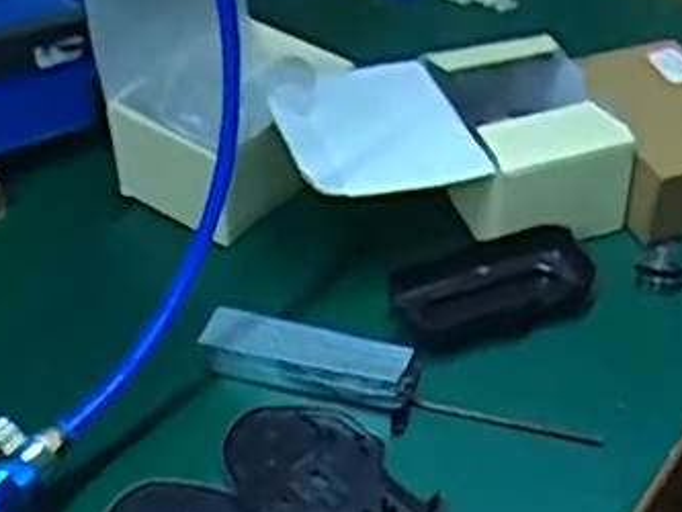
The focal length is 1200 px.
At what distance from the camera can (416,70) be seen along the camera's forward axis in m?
0.72

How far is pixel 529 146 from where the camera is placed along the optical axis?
2.173 feet

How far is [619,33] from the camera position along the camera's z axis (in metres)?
0.94

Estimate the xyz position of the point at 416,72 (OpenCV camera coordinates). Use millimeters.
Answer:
(45, -109, 713)

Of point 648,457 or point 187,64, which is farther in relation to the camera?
point 187,64

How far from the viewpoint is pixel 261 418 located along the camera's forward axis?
59.6 centimetres

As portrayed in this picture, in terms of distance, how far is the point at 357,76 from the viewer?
705 mm

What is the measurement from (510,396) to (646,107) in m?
0.25

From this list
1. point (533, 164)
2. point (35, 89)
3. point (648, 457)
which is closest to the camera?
point (648, 457)

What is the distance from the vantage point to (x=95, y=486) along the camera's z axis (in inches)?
24.90

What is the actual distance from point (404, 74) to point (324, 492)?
0.885 feet

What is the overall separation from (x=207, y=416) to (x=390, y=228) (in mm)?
150

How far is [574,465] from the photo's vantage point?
1.918ft

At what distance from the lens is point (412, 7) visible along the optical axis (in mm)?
936

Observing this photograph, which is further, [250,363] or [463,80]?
[463,80]

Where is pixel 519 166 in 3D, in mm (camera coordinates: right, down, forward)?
(98, -49, 653)

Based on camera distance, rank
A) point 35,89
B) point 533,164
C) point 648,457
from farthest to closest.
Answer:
1. point 35,89
2. point 533,164
3. point 648,457

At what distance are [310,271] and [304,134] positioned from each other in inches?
3.39

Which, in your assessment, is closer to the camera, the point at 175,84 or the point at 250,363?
the point at 250,363

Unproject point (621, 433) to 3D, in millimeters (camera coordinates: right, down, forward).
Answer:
(142, 90, 595)

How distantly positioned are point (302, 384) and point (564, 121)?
0.692ft

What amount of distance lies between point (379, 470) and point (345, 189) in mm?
146

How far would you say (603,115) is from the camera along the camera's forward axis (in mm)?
671
